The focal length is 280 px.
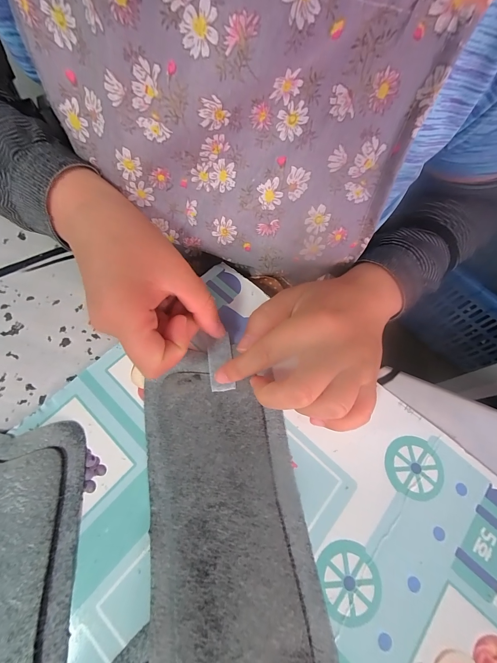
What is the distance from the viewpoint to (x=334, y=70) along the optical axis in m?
0.157

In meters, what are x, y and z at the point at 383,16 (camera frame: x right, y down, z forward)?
(0.067, -0.157, 0.139)

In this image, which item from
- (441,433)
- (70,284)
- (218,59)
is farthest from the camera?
(70,284)

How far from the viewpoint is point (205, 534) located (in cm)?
16.9

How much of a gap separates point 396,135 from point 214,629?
11.86 inches

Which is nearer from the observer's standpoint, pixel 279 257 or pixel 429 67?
pixel 429 67

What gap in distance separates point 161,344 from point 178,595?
143 millimetres

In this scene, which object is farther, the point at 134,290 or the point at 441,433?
the point at 441,433

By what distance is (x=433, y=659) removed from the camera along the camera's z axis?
0.153 metres

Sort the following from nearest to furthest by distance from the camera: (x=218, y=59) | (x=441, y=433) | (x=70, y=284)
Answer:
1. (x=218, y=59)
2. (x=441, y=433)
3. (x=70, y=284)

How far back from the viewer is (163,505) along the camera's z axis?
0.178 metres

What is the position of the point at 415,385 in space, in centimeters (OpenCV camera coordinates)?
(13.2, 4.3, 21.7)

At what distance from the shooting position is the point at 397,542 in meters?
0.174

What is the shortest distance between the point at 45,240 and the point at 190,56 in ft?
0.669

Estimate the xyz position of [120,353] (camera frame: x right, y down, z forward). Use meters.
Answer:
(-0.102, 0.018, 0.220)

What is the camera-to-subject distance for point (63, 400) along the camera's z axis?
20.3 cm

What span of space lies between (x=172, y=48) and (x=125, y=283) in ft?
0.405

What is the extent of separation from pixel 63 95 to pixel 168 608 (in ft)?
1.013

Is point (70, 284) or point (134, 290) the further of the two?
point (70, 284)

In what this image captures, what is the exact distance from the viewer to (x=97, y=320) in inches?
6.56

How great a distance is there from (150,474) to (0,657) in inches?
4.27

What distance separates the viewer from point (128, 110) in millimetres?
163

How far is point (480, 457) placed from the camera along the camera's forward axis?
0.654ft
